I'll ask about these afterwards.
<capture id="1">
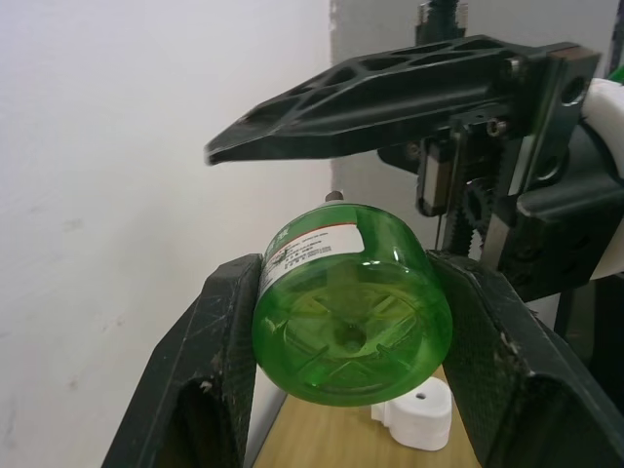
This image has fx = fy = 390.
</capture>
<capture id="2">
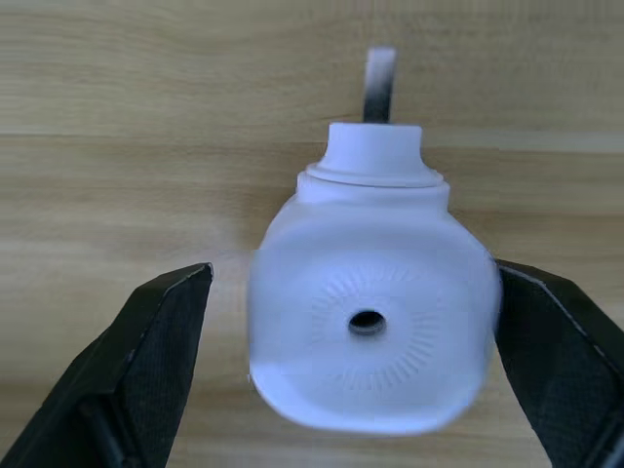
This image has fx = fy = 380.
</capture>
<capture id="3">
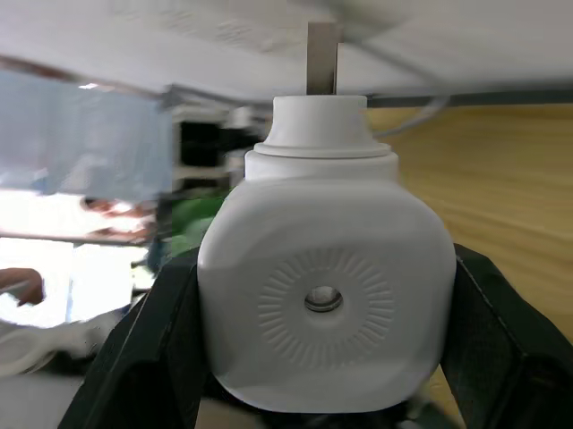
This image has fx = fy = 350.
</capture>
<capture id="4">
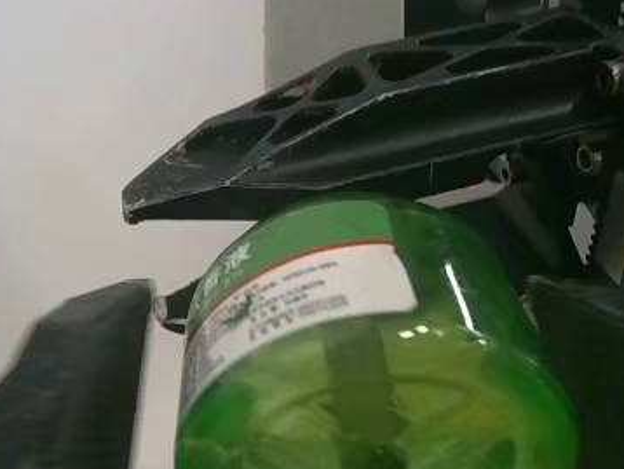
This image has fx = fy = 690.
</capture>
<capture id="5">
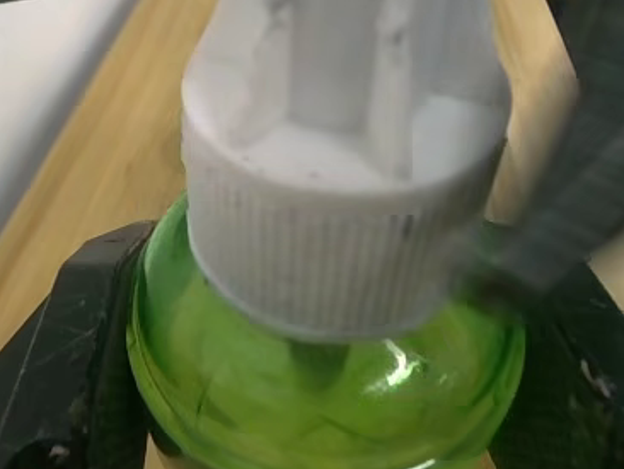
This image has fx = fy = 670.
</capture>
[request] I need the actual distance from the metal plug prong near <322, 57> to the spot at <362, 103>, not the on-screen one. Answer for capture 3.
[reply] 2 cm
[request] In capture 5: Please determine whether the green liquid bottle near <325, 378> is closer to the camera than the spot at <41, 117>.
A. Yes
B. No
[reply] A. Yes
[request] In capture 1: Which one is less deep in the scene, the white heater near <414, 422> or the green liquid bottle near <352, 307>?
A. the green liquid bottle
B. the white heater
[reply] A. the green liquid bottle
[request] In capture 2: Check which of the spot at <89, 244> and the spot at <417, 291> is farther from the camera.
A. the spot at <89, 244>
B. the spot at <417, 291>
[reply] A. the spot at <89, 244>
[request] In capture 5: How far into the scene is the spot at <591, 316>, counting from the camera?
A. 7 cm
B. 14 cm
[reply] A. 7 cm
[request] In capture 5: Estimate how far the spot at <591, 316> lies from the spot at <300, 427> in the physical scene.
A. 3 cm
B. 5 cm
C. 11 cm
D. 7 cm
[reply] A. 3 cm
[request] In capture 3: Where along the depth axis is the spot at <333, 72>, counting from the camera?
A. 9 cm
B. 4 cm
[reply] A. 9 cm
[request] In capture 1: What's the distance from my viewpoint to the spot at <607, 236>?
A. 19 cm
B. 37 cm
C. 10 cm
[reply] C. 10 cm
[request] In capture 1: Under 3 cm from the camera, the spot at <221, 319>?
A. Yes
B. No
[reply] B. No
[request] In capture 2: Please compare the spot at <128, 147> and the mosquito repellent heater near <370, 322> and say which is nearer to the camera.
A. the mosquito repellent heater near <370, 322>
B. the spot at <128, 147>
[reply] A. the mosquito repellent heater near <370, 322>
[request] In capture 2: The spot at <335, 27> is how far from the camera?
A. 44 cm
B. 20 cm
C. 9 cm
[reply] C. 9 cm
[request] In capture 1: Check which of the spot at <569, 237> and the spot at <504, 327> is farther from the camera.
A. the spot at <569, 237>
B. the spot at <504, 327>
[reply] A. the spot at <569, 237>
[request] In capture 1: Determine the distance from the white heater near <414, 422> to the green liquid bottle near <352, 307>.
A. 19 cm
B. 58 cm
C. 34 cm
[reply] C. 34 cm
